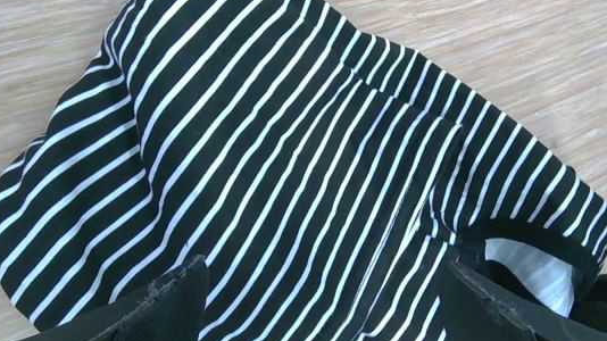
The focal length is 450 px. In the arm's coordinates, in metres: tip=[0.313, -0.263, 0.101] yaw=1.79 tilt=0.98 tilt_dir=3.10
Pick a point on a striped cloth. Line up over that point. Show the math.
Striped cloth: at (246, 131)
Spot straight below the gripper: (288, 260)
Gap right in the picture ≈ -0.019 m
Gap up in the picture ≈ 0.054 m
Picture right, in the arm's axes = (cos(yaw), sin(yaw)) = (cos(1.79), sin(1.79)) = (-0.217, 0.976)
Picture up, in the arm's axes = (-sin(yaw), cos(yaw)) = (-0.976, -0.217)
Move = gap right × picture right + gap up × picture up = -0.019 × (-0.217, 0.976) + 0.054 × (-0.976, -0.217) = (-0.049, -0.030) m
Goal = tip + move = (0.313, -0.263) + (-0.049, -0.030) = (0.264, -0.293) m
Distance to move = √((-0.049)² + (-0.030)²) = 0.057 m
Lined up before moving (within 0.02 m)? 0.057 ≥ 0.02, so no
